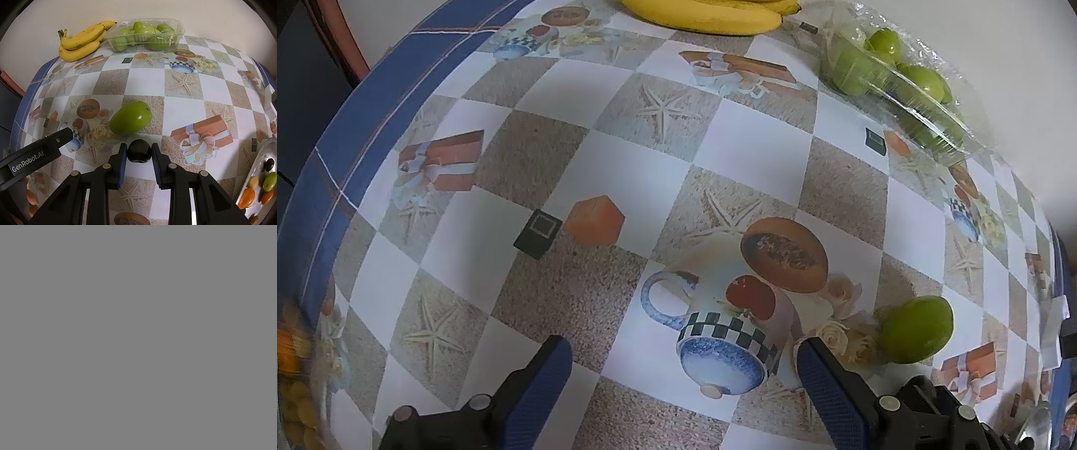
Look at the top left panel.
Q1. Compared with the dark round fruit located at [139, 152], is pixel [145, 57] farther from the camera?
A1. Yes

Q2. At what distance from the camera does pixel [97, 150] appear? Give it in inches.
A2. 5.7 in

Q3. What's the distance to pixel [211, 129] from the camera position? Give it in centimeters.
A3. 12.8 cm

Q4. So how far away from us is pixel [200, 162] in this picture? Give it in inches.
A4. 4.5 in

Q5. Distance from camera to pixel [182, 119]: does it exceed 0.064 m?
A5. Yes

